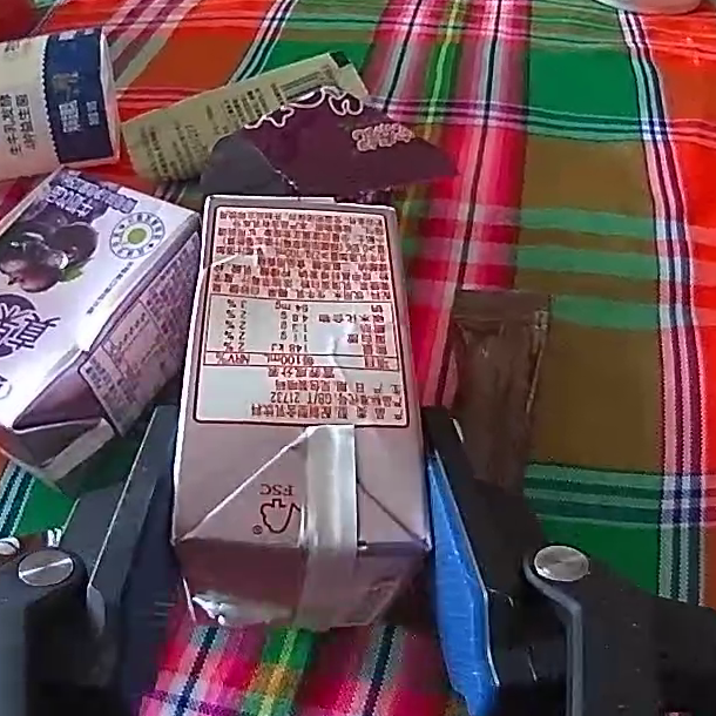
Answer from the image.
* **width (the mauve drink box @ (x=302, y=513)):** 0.036 m
